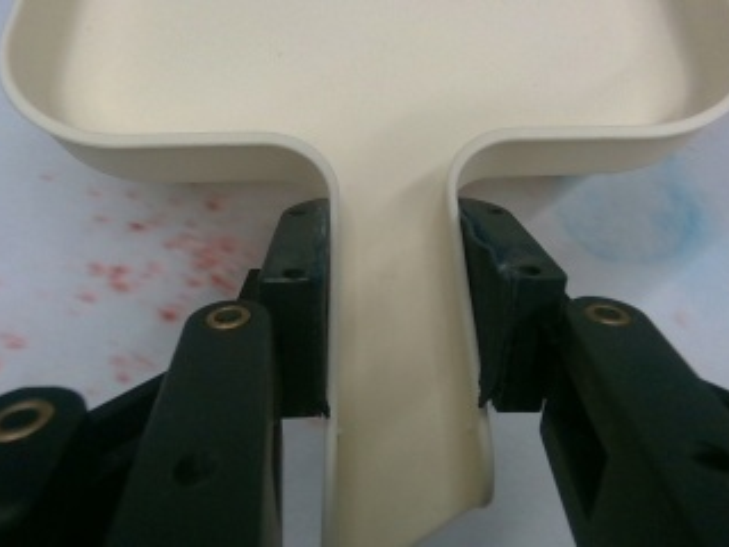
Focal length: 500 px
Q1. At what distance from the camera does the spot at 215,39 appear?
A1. ~126mm

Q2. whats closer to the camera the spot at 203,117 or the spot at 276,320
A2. the spot at 276,320

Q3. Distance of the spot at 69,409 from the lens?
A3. ~56mm

